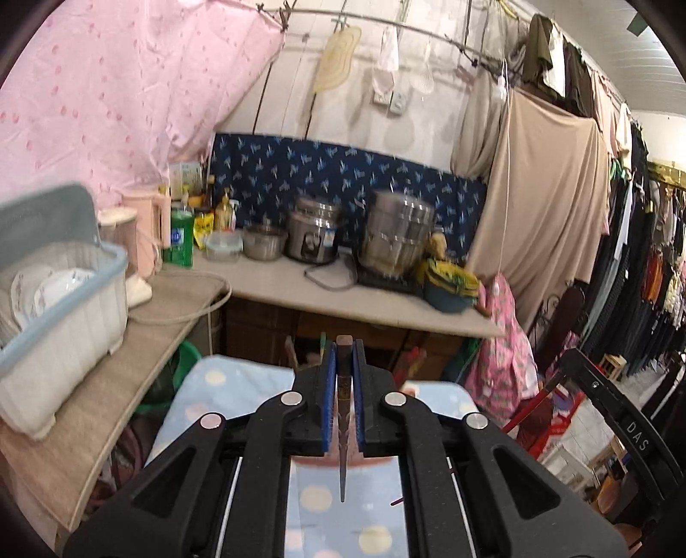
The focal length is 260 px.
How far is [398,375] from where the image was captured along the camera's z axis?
36.8cm

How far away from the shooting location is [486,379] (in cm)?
97.5

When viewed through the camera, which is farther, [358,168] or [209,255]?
[358,168]

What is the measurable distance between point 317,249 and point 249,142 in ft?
2.166

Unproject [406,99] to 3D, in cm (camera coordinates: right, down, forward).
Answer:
(33.2, -94.7, 114.1)

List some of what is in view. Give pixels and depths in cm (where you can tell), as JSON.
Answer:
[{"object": "bench", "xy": [386, 305], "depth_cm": 92.9}, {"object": "dish tub", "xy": [64, 309]}, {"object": "blue dotted cloth", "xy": [240, 378], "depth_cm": 51.2}, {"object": "brown chopstick", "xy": [343, 386]}]

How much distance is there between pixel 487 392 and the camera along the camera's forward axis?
3.214ft

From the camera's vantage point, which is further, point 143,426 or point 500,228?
point 500,228

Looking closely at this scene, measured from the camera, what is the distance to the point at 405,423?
2.61 inches

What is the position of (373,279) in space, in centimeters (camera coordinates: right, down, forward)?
(11.8, 0.3, 103.2)

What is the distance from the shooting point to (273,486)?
4.3 centimetres

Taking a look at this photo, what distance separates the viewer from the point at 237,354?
100.8cm

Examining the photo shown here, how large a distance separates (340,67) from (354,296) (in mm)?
976

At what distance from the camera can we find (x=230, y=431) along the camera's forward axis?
6.6 centimetres

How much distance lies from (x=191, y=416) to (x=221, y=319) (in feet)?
2.001

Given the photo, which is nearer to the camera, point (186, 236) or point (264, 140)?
point (186, 236)

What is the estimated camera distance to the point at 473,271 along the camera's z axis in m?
1.271

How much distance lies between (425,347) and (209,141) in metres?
1.387
